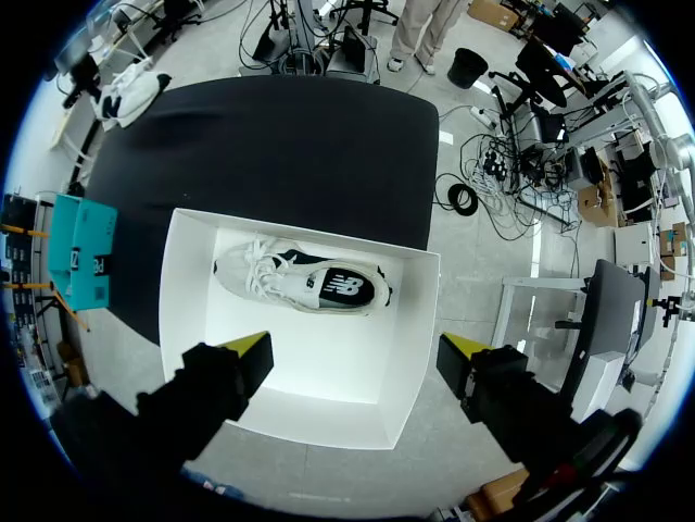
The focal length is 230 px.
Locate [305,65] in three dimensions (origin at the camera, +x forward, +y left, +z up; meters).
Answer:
(0.974, 0.274, 1.111)

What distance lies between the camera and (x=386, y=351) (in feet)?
1.299

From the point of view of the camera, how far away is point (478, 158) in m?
1.243

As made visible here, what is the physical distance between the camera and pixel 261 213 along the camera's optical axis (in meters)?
0.399

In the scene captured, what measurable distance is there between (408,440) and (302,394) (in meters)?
1.241

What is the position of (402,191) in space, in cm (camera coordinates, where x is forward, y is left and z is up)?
(41.6, -9.4, 12.2)

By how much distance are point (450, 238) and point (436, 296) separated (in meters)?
1.049

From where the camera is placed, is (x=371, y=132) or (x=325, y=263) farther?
(x=371, y=132)

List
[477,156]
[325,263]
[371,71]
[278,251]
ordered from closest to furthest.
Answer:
[325,263] → [278,251] → [371,71] → [477,156]

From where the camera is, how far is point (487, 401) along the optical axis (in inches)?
2.13

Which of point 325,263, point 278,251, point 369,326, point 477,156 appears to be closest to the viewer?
point 325,263

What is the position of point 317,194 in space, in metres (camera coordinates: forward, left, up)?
(0.407, 0.064, 0.114)

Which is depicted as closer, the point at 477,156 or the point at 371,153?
the point at 371,153

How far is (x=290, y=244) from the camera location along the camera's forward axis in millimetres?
372

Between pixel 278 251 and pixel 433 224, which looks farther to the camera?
pixel 433 224

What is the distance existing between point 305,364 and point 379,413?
170 millimetres

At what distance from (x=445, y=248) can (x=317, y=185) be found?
3.246 feet

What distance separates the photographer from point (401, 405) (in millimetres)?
289

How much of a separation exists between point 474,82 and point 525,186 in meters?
0.896

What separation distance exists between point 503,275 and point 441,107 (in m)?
1.206

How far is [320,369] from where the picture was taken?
385 mm

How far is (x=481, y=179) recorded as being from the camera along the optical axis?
1230 millimetres

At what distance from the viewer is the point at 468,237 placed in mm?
1215
